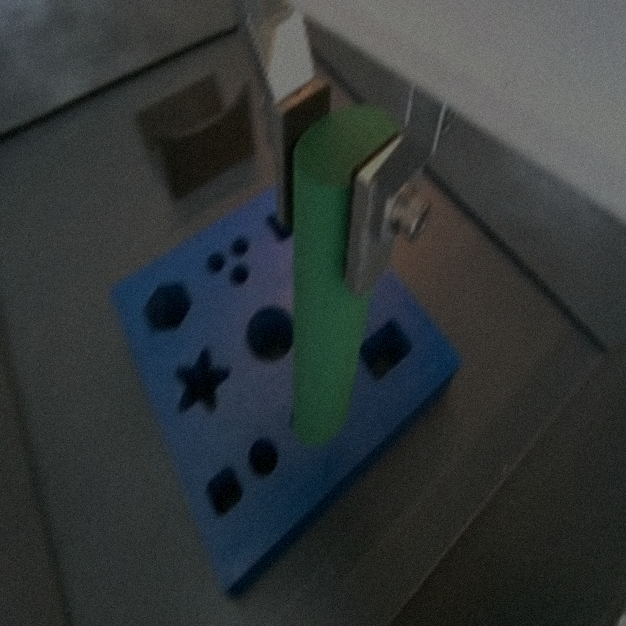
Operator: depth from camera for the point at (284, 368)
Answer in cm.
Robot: Approx. 32.3 centimetres.
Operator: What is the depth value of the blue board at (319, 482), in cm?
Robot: Approx. 28.2 centimetres.
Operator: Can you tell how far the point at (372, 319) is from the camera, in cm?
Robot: Approx. 34.1 centimetres.
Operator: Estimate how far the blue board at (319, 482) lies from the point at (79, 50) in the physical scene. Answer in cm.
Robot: Approx. 57.9 centimetres.
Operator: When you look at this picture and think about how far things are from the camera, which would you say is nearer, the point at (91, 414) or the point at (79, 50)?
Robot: The point at (91, 414).
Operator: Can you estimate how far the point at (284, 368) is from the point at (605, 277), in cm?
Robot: Approx. 33.0 centimetres.
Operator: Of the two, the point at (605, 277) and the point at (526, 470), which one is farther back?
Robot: The point at (605, 277).
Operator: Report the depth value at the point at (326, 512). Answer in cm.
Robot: Approx. 32.0 centimetres.
